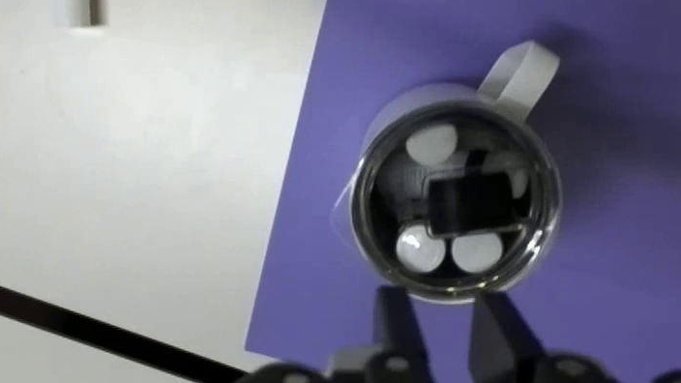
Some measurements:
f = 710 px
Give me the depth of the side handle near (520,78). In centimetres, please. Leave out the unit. 29.2
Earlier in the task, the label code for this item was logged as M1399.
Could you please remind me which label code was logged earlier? It was M1399
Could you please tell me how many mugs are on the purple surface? Just one mug
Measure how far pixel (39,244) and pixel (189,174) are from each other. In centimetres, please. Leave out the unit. 10.4
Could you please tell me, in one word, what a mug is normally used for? Drinking
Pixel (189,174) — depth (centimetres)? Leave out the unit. 39.8
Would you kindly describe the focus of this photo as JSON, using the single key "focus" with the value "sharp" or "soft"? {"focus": "soft"}
